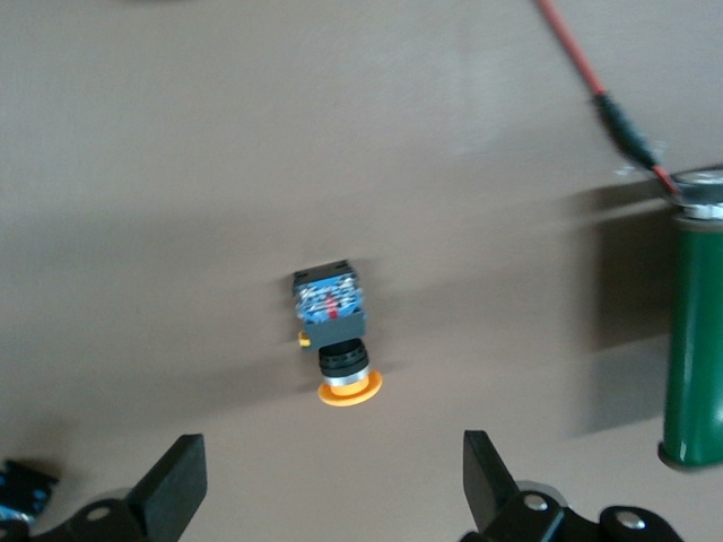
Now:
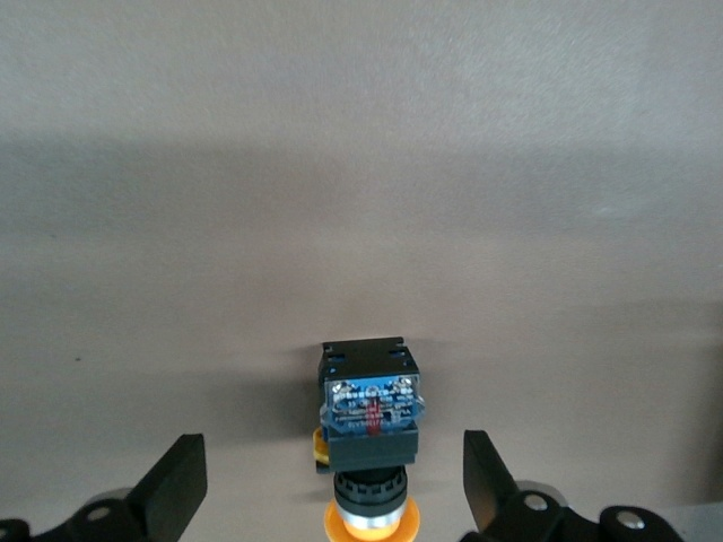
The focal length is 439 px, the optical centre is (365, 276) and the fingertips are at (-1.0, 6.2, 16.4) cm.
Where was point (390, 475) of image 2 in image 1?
[353, 348]
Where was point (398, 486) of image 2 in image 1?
[359, 354]
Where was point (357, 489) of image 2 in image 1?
[332, 359]
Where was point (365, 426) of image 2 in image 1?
[327, 313]
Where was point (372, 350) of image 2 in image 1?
[325, 267]
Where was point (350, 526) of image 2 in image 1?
[334, 388]
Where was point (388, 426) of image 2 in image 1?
[342, 311]
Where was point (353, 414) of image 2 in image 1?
[317, 306]
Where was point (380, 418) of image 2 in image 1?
[335, 306]
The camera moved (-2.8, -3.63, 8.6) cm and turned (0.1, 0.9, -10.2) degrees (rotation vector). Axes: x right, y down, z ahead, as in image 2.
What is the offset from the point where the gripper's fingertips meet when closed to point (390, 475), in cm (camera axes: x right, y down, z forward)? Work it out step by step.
In image 1: (353, 348)
Lens distortion: small
Corrected for the turn = (353, 348) rotated by (-0.1, -0.9, 10.2) degrees = (333, 345)
Parallax in y = 345 - 475 = -130 px
Pixels from centre = 345 - 276 = 69 px
Depth = (focal length × move down - pixels from centre × move ahead) / parallax = (439 × (-3.63) - 69 × 8.6) / (-130) = (-1593.57 - 593.4) / (-130) = -2186.97 / (-130) = 16.8 cm
Right of the camera = (x - centre x) × depth / focal length = (390 - 365) × 16.8 / 439 = 1.0 cm
Down from the camera = (y - centre y) × depth / focal length = (475 - 276) × 16.8 / 439 = 7.6 cm
Offset = (right, down, depth) - fingertips = (1.0, 7.6, 16.8) - (-1.0, 6.2, 16.4) = (2.0, 1.4, 0.4) cm
Between the fingers? maybe
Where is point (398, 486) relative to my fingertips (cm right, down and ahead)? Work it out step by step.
In image 1: (359, 354)
Lens distortion: small
Corrected for the turn = (359, 354) rotated by (-0.1, -0.9, 10.2) degrees = (338, 352)
Parallax in y = 352 - 486 = -134 px
Pixels from centre = 352 - 276 = 76 px
Depth = (focal length × move down - pixels from centre × move ahead) / parallax = (439 × (-3.63) - 76 × 8.6) / (-134) = (-1593.57 - 653.6) / (-134) = -2247.17 / (-134) = 16.8 cm
Right of the camera = (x - centre x) × depth / focal length = (398 - 365) × 16.8 / 439 = 1.3 cm
Down from the camera = (y - centre y) × depth / focal length = (486 - 276) × 16.8 / 439 = 8.0 cm
Offset = (right, down, depth) - fingertips = (1.3, 8.0, 16.8) - (-1.0, 6.2, 16.4) = (2.3, 1.8, 0.4) cm
Between the fingers? no
